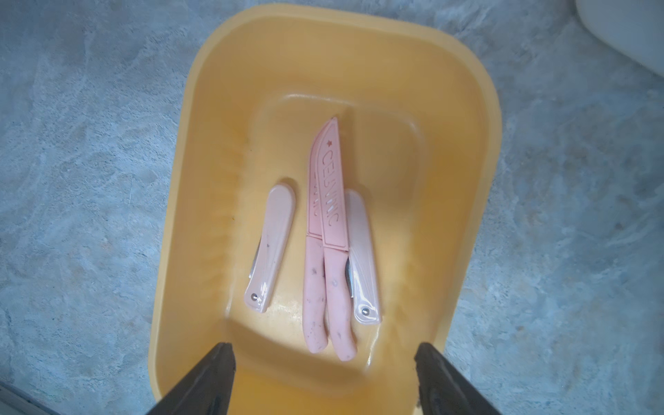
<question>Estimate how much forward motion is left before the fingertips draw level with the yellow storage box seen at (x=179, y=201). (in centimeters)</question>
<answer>6.5 centimeters or so.</answer>
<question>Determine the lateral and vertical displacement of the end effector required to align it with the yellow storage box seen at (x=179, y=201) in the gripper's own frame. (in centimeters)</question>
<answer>Move 8.7 centimeters to the left and 3.4 centimeters up.</answer>
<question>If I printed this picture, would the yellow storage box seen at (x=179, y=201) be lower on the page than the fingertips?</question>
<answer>No.</answer>
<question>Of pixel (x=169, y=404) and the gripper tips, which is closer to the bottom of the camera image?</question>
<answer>Pixel (x=169, y=404) is nearer the bottom of the camera image than the gripper tips.</answer>
